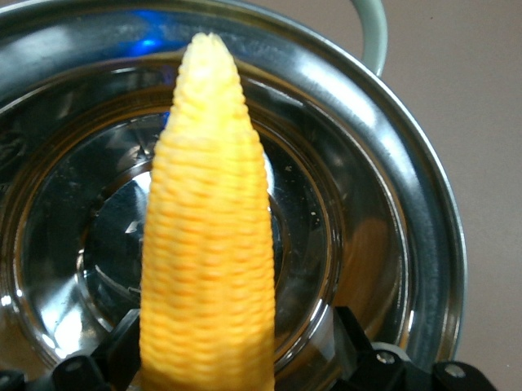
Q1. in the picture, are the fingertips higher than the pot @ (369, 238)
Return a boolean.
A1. False.

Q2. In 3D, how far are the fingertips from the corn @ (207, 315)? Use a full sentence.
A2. The straight-line distance between the gripper tips and the corn is 5.5 centimetres.

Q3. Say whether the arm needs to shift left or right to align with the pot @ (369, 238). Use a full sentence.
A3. The side of the gripper that the pot is on is the right.

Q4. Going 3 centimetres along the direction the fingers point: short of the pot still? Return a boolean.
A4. False

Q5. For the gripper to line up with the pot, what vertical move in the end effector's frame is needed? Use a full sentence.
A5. In the wrist view, the vertical jog that puts the tool tip in line with the pot is 3.6 centimetres up.

